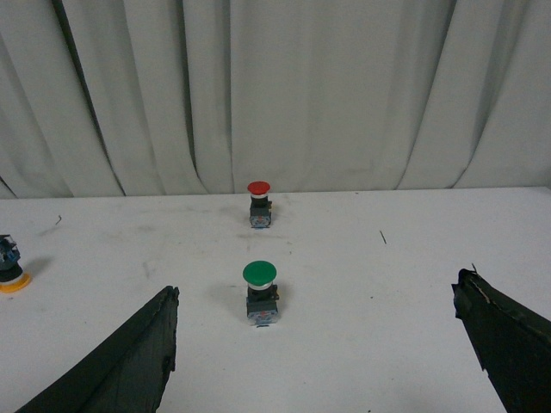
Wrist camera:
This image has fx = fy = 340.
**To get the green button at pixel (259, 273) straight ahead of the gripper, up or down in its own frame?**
Go down.

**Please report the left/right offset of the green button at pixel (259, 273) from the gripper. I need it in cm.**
Roughly 2.7 cm left.

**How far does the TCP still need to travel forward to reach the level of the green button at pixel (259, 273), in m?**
0.222 m or so.

